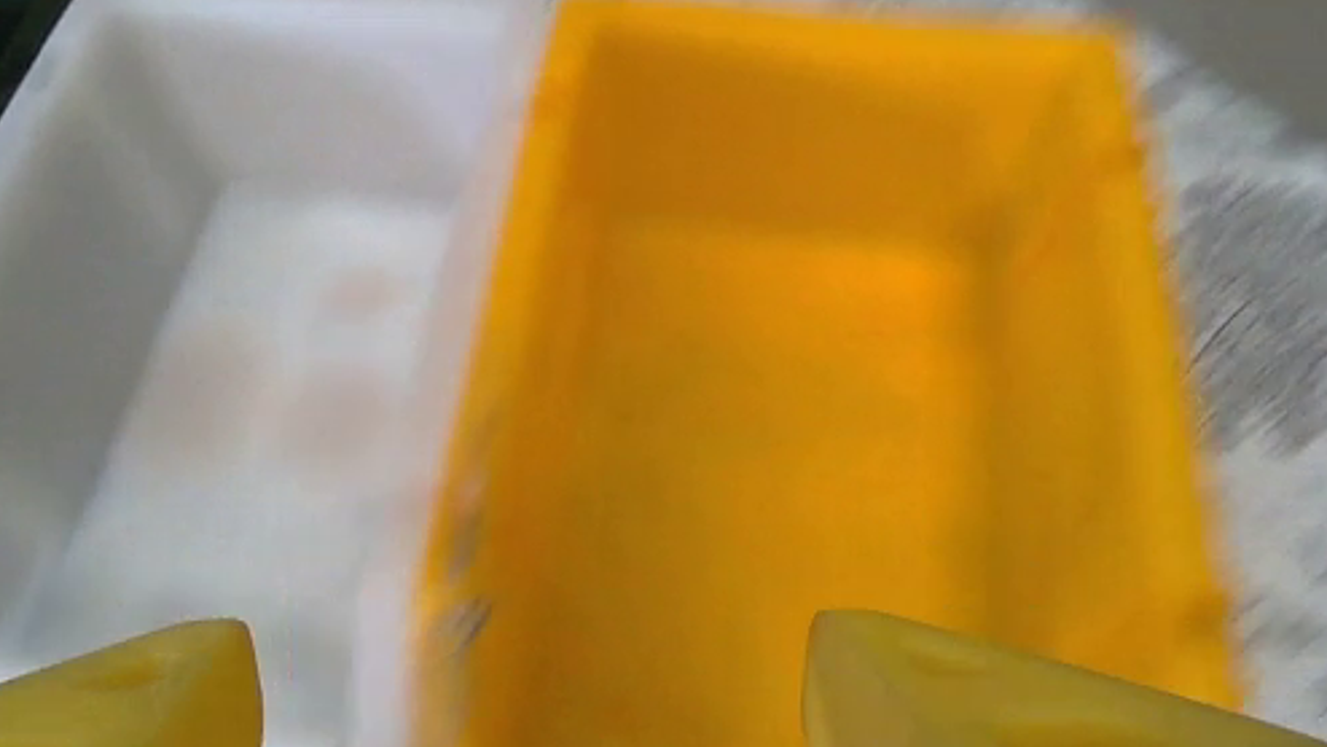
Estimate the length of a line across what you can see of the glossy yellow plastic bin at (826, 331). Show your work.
Real span ≈ 12.1 cm
Opposite edges: (450, 446), (1194, 463)
Span in the image = √((1194 − 450)² + (463 − 446)²) = 744 px
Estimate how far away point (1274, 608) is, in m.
0.224
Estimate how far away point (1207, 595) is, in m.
0.155
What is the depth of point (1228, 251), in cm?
27.0
